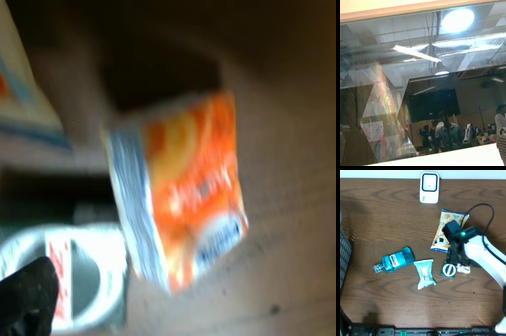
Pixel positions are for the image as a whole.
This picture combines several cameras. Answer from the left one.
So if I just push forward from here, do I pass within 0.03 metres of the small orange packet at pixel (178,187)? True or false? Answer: true
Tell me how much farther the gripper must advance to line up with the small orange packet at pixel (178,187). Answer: approx. 0.030 metres
